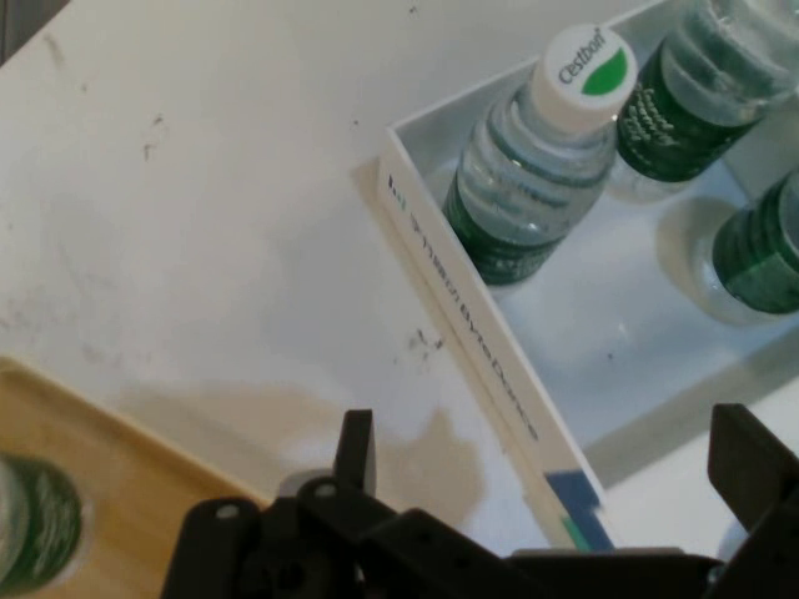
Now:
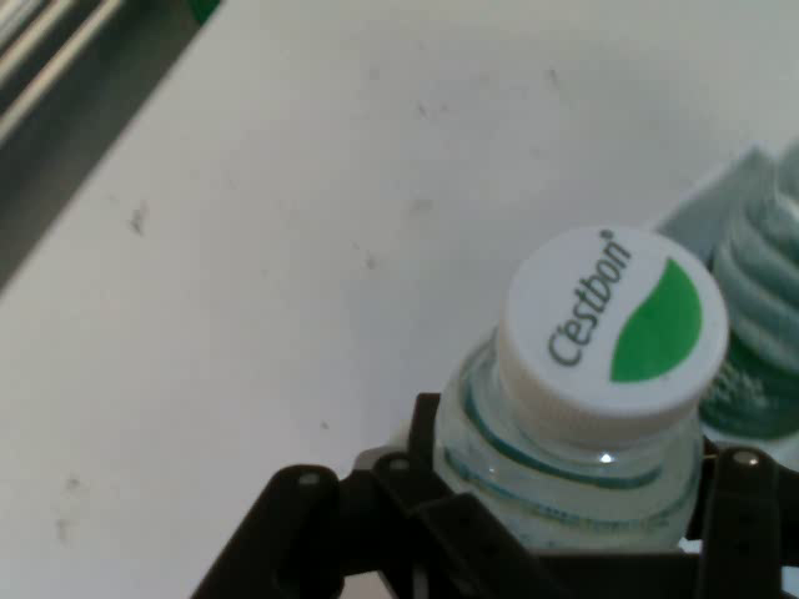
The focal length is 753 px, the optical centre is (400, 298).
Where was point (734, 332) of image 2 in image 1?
[668, 86]
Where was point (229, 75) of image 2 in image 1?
out of view
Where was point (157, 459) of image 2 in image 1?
[227, 121]
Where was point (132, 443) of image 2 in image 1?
[208, 105]
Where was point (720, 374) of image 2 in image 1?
[650, 121]
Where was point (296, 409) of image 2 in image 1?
[337, 108]
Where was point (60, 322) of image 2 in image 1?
out of view
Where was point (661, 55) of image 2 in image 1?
out of view
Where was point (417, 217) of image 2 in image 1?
out of view
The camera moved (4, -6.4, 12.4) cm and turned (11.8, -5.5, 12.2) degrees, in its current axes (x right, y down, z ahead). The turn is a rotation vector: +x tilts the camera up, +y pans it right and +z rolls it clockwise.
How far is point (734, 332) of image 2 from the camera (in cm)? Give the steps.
Same point in image 1: (668, 86)
Lens distortion: small
Corrected for the turn = (668, 86) rotated by (-11.8, 5.5, -12.2) degrees = (703, 182)
Disparity in y = 182 - 332 = -150 px
Pixels from centre = 182 - 298 = -116 px
Depth = (focal length × move down - pixels from centre × move ahead) / disparity = (753 × (-6.4) - (-116) × 12.4) / (-150) = (-4819.2 - (-1438.4)) / (-150) = -3380.8 / (-150) = 22.5 cm
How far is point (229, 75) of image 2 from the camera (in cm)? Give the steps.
Same point in image 1: out of view, so can't triangulate
Depth ≈ 43.1 cm
